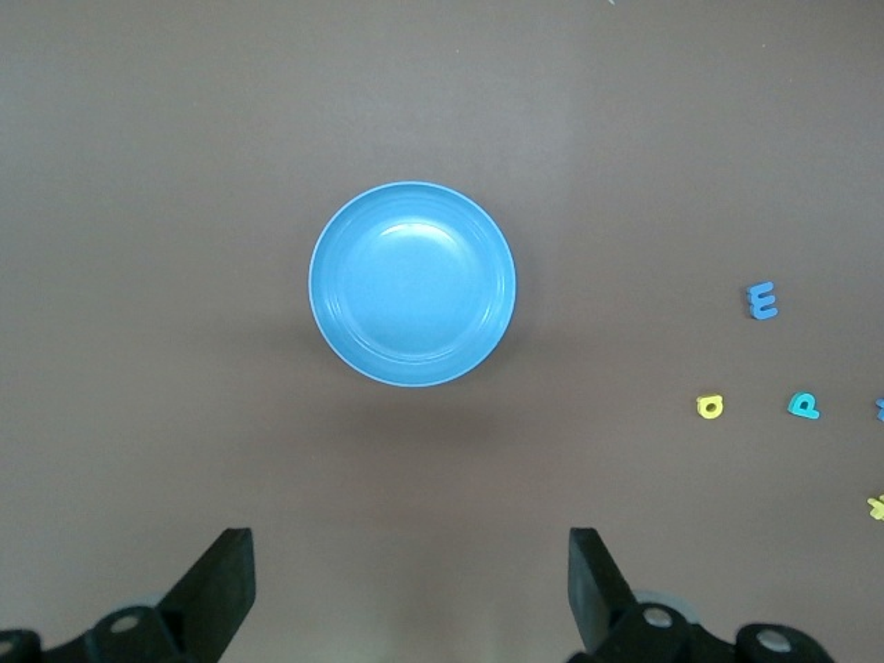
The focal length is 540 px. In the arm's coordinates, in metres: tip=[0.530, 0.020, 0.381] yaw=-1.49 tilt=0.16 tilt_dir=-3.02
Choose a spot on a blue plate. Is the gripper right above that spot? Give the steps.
Blue plate: pixel (412, 270)
Where the gripper would land: (432, 307)
Gap right in the image ≈ -0.019 m
Gap up in the image ≈ 0.037 m
Image right, in the arm's axes = (cos(yaw), sin(yaw)) = (cos(-1.49), sin(-1.49)) = (0.081, -0.997)
Image up, in the arm's axes = (-sin(yaw), cos(yaw)) = (0.997, 0.081)
Move = gap right · image right + gap up · image up = -0.019 · (0.081, -0.997) + 0.037 · (0.997, 0.081) = (0.035, 0.022) m
Target = tip + move = (0.530, 0.020) + (0.035, 0.022) = (0.565, 0.042) m
Distance to move = √(0.035² + 0.022²) = 0.041 m
Lined up (within 0.02 m)? 0.041 ≥ 0.02, so no
